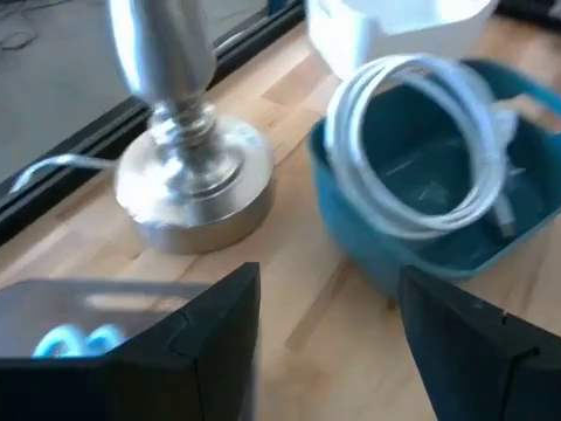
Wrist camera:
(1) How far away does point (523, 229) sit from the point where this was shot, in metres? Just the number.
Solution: 0.301
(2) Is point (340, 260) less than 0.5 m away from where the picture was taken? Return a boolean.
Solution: true
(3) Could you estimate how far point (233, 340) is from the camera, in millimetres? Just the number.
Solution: 79
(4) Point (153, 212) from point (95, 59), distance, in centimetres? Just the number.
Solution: 225.2
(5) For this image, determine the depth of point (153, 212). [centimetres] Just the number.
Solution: 28.6
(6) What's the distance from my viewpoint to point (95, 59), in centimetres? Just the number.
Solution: 215.0
